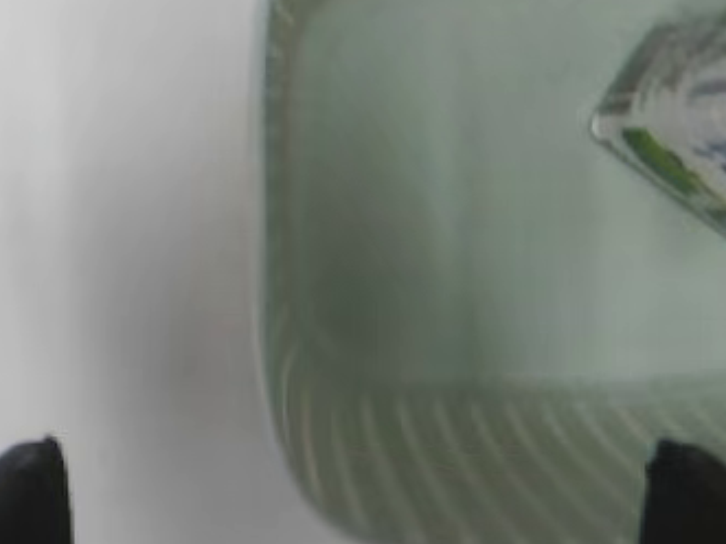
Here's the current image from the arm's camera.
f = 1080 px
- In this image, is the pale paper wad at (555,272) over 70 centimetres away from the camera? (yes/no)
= not in the image
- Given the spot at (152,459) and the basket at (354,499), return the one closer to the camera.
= basket at (354,499)
